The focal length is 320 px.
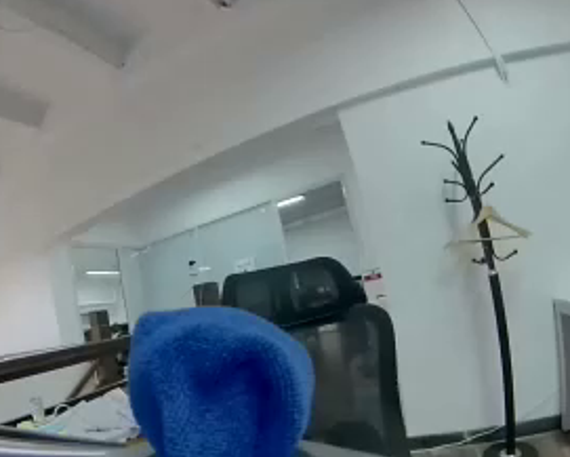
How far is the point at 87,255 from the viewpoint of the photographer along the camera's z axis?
4083 mm

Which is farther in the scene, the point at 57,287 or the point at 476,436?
the point at 57,287

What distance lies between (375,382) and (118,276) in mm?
4686

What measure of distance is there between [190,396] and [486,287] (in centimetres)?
197.2

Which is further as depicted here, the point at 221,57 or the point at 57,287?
the point at 57,287

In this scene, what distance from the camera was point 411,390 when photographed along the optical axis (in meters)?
1.720

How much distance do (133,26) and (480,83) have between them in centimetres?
285.5

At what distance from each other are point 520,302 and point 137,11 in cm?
358.6

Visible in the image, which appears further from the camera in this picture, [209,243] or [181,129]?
[209,243]

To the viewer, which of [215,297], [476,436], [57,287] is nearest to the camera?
[476,436]

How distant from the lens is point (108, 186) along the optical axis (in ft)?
8.828

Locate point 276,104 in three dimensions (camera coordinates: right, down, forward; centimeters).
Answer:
(-4.4, -86.0, 220.1)

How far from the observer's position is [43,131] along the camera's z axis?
3.249 m

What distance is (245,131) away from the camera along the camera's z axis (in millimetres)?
2258

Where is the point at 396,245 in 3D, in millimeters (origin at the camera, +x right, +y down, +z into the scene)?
(657, 88, 1875)

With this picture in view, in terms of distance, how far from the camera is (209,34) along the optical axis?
2.510 metres

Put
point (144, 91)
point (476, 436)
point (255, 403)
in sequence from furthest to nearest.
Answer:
1. point (144, 91)
2. point (476, 436)
3. point (255, 403)

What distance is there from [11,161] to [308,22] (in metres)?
4.144

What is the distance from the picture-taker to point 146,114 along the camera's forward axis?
263.2 cm

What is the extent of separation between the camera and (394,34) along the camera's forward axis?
198.1 centimetres

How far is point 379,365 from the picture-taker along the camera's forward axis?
0.782 m

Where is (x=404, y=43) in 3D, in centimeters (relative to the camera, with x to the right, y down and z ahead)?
(78.2, -119.2, 195.3)

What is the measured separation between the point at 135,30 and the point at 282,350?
3535 mm
